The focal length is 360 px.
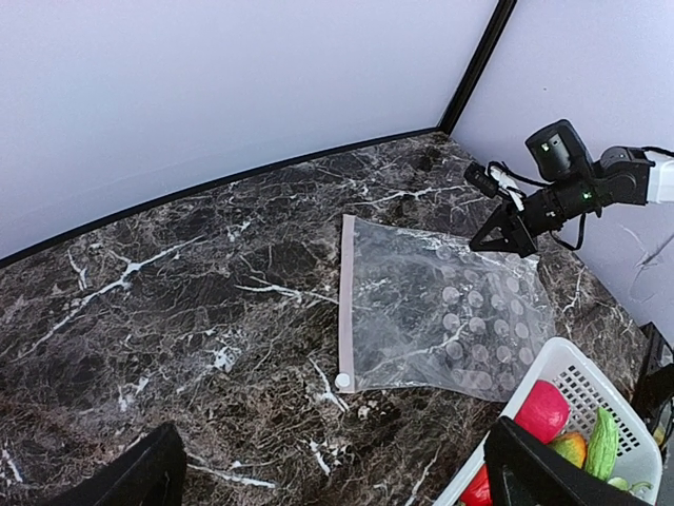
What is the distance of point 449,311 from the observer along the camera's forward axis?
47.7 centimetres

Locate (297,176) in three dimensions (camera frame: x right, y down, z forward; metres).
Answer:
(-0.049, -0.126, 0.576)

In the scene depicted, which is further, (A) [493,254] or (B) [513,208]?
(A) [493,254]

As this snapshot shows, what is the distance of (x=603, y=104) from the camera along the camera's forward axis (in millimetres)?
556

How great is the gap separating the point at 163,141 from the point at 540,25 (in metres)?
0.79

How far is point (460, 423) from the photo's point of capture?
375mm

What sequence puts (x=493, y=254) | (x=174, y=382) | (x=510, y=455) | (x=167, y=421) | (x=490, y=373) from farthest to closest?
(x=493, y=254) → (x=490, y=373) → (x=174, y=382) → (x=167, y=421) → (x=510, y=455)

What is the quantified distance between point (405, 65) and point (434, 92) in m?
0.16

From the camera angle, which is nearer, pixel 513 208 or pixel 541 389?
pixel 541 389

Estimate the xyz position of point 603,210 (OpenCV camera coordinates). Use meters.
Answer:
(0.619, -0.099, 0.643)

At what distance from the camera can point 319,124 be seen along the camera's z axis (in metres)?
0.61

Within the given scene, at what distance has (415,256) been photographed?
52.7cm

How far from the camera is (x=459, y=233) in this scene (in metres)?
0.59

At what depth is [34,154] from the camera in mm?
312

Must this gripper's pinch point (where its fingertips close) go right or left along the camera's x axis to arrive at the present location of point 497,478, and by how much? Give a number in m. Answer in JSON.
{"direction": "right", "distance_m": 0.046}

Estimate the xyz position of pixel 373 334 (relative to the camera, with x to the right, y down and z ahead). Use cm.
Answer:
(5.5, 9.6, 42.6)

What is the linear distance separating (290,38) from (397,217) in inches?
12.61

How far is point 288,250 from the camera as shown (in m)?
0.48

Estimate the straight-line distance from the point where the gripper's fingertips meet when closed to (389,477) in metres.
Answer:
0.29

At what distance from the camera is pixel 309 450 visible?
322 mm

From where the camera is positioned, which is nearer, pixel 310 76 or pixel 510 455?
pixel 510 455

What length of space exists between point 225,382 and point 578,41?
0.88 metres

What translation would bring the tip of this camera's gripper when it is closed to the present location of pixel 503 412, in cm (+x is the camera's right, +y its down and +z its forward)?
(15.8, 9.0, 18.9)

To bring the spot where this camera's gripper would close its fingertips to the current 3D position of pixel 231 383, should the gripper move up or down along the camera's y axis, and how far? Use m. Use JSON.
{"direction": "down", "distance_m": 0.078}

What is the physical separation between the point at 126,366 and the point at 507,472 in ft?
1.19

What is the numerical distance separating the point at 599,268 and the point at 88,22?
1022 mm

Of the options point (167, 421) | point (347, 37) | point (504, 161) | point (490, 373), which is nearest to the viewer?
point (167, 421)
